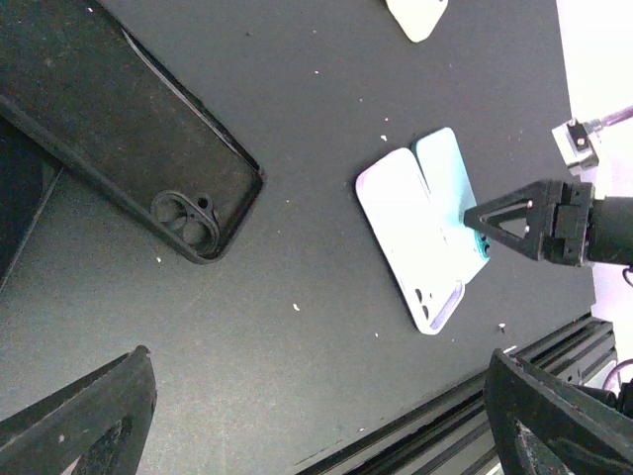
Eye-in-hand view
Operator: If the gripper's fingertips are the origin and the axes are the camera's (x right, y down, z forward), what are the phone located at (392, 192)'s coordinates in millimetres?
Robot: (61, -73, 227)
